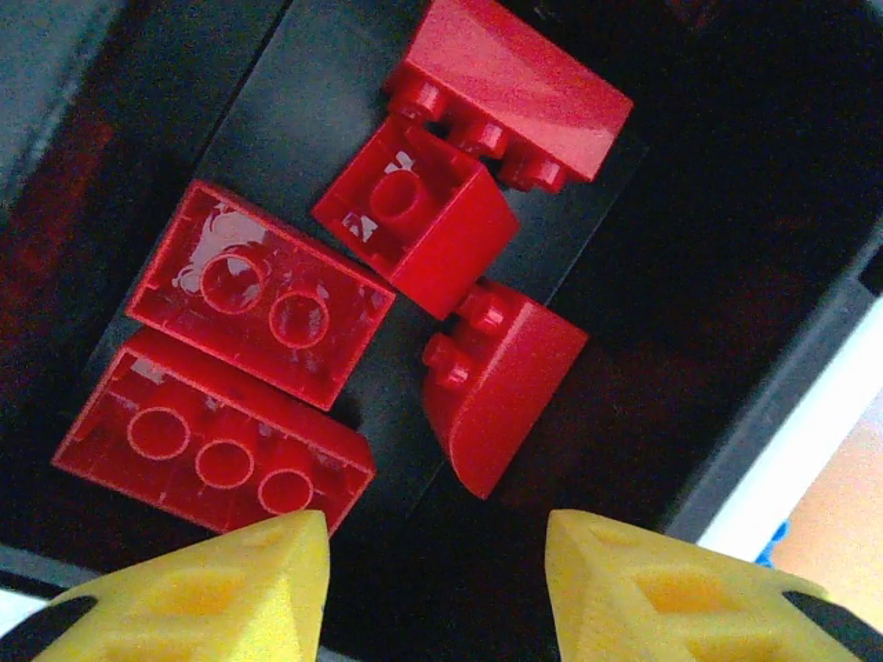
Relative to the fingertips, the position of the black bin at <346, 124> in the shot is higher.
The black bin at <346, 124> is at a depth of 13 centimetres.
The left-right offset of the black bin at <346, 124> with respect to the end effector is 2 centimetres to the left.
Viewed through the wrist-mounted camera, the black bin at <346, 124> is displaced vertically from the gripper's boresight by 6 centimetres up.
